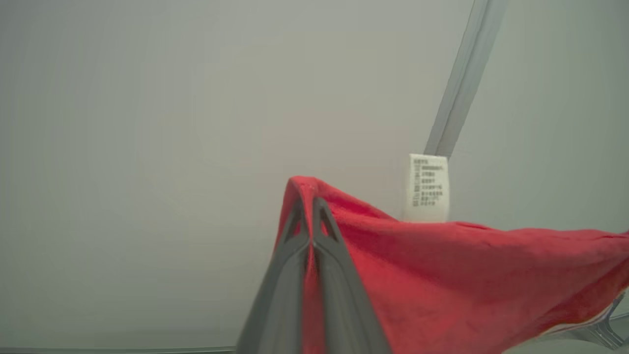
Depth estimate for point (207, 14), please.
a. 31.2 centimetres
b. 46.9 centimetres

a

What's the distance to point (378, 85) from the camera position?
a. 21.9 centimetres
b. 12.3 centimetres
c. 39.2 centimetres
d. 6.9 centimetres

c

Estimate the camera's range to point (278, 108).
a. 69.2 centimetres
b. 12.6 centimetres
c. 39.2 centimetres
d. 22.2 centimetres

c

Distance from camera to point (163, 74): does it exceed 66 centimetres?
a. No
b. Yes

a

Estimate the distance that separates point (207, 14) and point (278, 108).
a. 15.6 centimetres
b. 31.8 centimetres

a

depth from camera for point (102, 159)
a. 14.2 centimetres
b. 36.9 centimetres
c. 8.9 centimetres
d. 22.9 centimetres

b

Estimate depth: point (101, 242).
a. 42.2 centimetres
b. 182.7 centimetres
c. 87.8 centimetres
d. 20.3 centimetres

a

